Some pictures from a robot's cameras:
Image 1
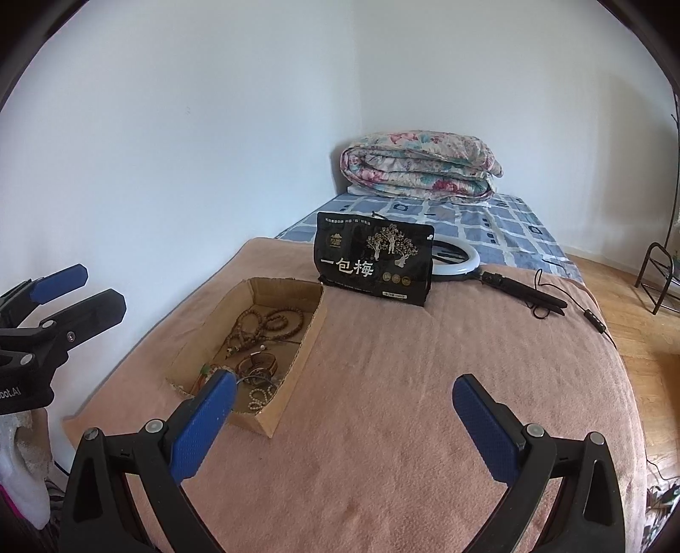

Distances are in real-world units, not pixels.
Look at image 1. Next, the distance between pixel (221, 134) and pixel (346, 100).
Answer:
93.4 cm
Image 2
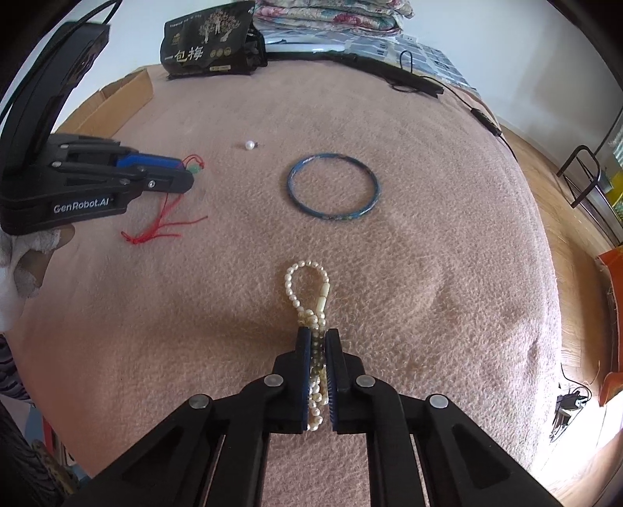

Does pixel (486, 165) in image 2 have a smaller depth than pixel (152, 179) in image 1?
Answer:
Yes
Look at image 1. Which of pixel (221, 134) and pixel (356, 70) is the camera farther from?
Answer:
Pixel (356, 70)
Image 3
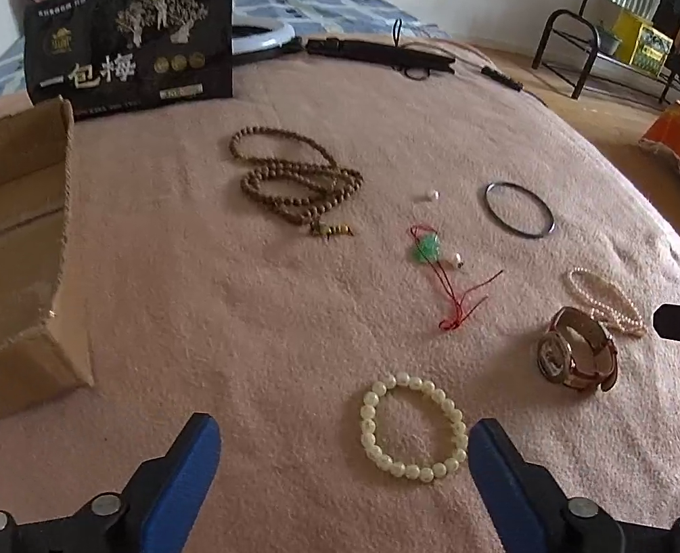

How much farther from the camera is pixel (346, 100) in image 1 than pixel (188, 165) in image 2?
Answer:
94.9 cm
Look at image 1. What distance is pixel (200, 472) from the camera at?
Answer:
23.6 cm
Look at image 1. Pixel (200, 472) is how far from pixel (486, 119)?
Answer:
184.6 cm
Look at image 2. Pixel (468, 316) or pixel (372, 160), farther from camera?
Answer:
Pixel (372, 160)
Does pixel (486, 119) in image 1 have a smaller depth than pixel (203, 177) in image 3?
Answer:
No
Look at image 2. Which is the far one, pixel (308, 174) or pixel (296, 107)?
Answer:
Pixel (296, 107)
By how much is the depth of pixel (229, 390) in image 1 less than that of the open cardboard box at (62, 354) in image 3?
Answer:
6.3 cm
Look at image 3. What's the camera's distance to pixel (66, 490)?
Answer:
15.8 cm
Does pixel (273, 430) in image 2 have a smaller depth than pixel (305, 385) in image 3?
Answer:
Yes
